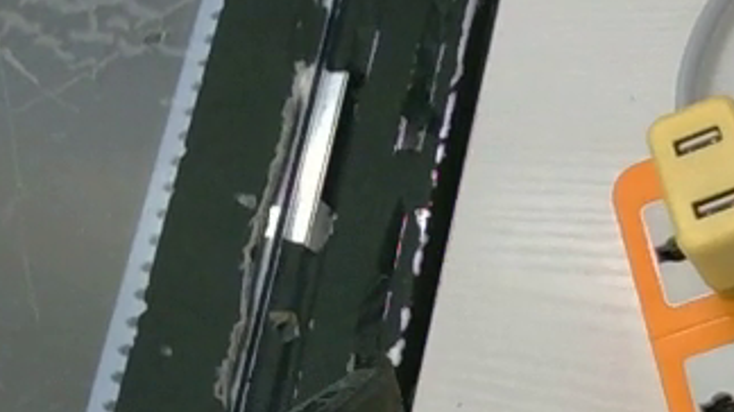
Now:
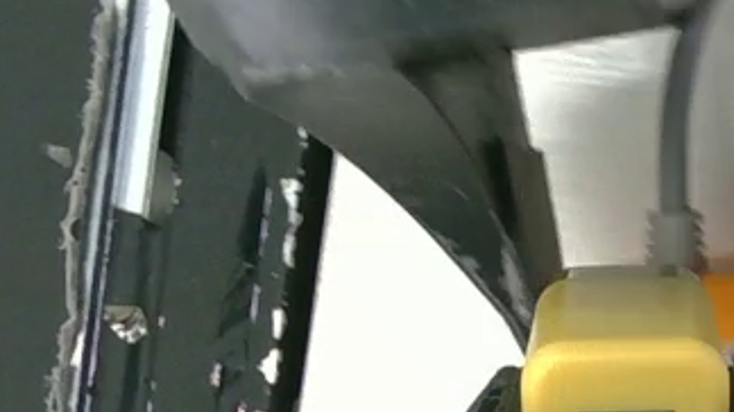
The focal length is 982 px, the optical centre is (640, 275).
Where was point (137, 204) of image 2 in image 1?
[300, 237]
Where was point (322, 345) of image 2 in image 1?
[439, 334]
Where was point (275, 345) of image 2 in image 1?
[401, 336]
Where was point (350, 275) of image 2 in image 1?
[464, 278]
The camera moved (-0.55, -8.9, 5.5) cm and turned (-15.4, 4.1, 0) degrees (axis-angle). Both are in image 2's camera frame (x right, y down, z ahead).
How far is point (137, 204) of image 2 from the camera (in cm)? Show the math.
Same point in image 1: (300, 237)
Lens distortion: small
With the camera's turn undone = (300, 237) rotated by (15.4, -4.1, 0) degrees = (200, -42)
Shift in y = -42 - 204 = -246 px
Pixels from centre = -42 - 275 = -317 px
Depth = (focal length * move down - pixels from centre * move ahead) / shift = (982 * (-8.9) - (-317) * 5.5) / (-246) = (-8739.8 - (-1743.5)) / (-246) = -6996.3 / (-246) = 28.4 cm
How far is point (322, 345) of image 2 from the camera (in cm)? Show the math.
Same point in image 1: (439, 334)
Lens distortion: small
With the camera's turn undone = (439, 334) rotated by (15.4, -4.1, 0) degrees = (359, 66)
Shift in y = 66 - 345 = -279 px
Pixels from centre = 66 - 275 = -209 px
Depth = (focal length * move down - pixels from centre * move ahead) / shift = (982 * (-8.9) - (-209) * 5.5) / (-279) = (-8739.8 - (-1149.5)) / (-279) = -7590.3 / (-279) = 27.2 cm
